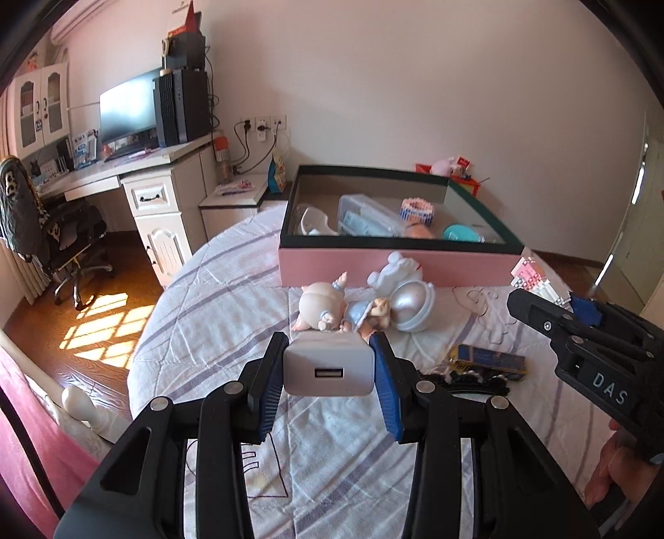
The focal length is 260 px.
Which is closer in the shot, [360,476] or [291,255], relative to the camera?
[360,476]

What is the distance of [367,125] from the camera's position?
1.19 meters

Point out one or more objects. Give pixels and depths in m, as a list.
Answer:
- white charger (329, 367): 0.102 m

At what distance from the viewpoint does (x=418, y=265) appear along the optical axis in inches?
8.75

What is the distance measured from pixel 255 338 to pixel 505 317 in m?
0.26

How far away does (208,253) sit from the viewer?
0.957 ft

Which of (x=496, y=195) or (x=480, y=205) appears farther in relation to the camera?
(x=496, y=195)

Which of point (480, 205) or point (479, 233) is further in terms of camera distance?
point (480, 205)

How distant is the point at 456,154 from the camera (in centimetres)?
124.6

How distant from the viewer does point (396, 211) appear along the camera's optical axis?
1.309 feet

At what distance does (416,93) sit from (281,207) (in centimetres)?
120.9

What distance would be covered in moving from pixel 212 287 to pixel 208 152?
3.750ft

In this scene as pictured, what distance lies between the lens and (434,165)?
1.20 m

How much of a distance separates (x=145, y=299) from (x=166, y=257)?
1.069 feet

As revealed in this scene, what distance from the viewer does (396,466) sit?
0.12 metres

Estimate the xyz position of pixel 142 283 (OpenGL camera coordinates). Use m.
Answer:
(-1.110, -0.064, -1.258)

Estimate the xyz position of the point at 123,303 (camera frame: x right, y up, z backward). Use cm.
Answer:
(-117.4, -17.6, -112.5)

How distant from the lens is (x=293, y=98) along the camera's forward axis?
3.598 ft
